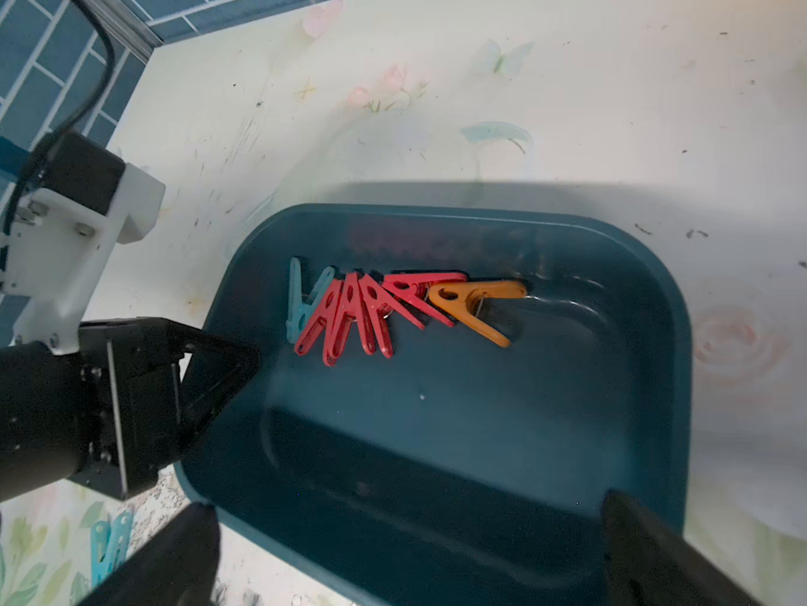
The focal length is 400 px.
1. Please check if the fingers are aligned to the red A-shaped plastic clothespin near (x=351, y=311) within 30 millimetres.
no
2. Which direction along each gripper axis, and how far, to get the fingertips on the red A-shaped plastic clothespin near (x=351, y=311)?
32 millimetres left / 45 millimetres down / 167 millimetres forward
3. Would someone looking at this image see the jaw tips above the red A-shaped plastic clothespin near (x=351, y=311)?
no
